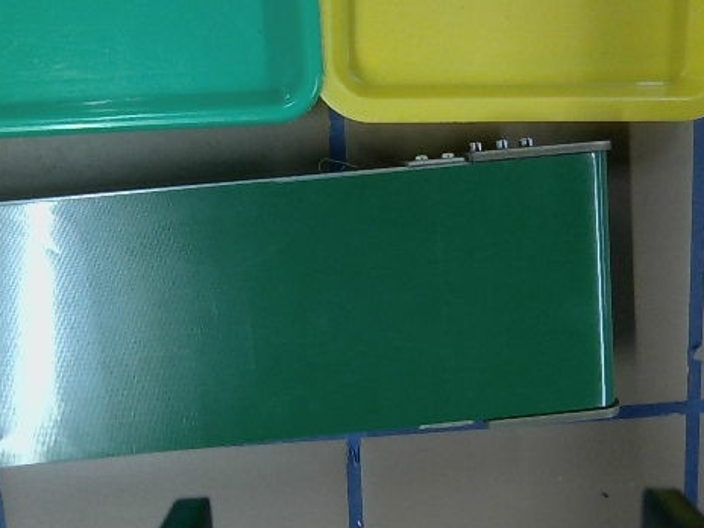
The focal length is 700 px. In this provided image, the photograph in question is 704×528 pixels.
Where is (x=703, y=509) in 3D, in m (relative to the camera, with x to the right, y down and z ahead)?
(0.255, 0.178, 0.504)

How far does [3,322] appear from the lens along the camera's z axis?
398 mm

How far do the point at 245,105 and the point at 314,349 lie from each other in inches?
5.91

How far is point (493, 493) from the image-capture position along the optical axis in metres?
0.497

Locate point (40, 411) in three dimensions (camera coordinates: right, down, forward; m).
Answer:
(-0.178, 0.084, 0.407)

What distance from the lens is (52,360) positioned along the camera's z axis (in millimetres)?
403

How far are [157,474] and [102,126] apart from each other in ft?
0.778

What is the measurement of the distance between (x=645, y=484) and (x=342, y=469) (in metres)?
0.218

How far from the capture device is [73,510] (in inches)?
19.41

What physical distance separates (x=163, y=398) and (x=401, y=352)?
139mm

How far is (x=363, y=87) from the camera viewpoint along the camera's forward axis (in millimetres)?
430

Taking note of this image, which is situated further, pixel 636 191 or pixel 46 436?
pixel 636 191

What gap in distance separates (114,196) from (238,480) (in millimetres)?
220

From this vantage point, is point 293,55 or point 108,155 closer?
point 293,55

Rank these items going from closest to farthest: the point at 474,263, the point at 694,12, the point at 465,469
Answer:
1. the point at 474,263
2. the point at 694,12
3. the point at 465,469

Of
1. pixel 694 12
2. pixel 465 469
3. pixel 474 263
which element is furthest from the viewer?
pixel 465 469

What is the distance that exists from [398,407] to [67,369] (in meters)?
0.189

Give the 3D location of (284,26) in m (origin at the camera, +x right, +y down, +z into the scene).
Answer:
(-0.041, -0.144, 0.423)

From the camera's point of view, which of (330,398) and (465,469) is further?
(465,469)

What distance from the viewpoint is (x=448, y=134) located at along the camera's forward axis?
45.0 cm

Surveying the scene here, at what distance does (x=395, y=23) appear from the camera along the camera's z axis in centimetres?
43.4

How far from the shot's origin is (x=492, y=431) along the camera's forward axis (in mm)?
488

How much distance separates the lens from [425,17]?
433 mm
